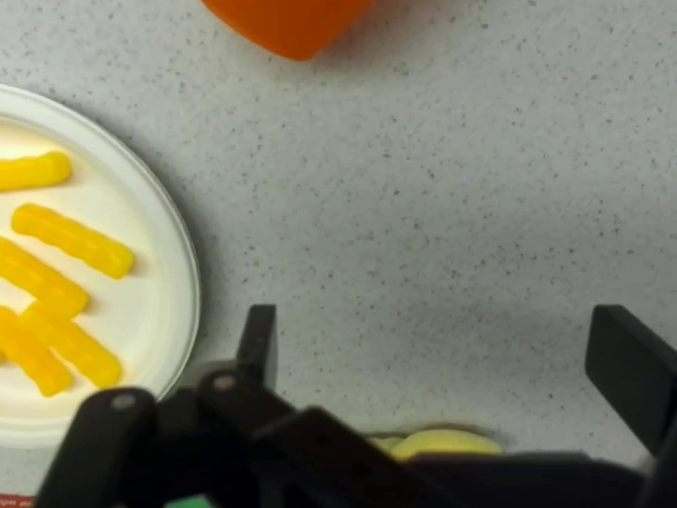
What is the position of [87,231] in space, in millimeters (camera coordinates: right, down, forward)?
(-112, -10, 254)

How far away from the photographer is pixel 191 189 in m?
0.26

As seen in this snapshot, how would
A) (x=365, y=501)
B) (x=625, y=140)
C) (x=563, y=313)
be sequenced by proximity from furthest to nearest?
(x=563, y=313)
(x=625, y=140)
(x=365, y=501)

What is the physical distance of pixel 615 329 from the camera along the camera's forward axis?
147mm

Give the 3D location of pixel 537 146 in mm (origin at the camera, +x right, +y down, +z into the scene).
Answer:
(86, -47, 254)

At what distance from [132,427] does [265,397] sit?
0.082 feet

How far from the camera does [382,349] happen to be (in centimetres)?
28.9

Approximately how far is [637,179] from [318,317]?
0.16 metres

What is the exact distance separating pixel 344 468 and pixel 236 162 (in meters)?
0.19

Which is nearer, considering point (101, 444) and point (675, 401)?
point (101, 444)

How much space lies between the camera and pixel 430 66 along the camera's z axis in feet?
0.79

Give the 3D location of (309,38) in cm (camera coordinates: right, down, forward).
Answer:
(-1.0, -7.6, 20.4)

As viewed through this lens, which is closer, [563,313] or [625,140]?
[625,140]

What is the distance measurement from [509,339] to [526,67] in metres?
0.13

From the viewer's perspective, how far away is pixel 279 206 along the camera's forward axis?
0.26m

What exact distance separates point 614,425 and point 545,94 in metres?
0.18

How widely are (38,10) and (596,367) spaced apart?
237 mm

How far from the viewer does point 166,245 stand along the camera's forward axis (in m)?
0.24

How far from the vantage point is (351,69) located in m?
0.24

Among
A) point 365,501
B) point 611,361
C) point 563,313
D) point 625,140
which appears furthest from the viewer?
point 563,313

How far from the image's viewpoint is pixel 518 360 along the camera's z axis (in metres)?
0.29

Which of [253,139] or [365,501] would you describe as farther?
[253,139]

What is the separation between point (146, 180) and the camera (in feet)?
0.77
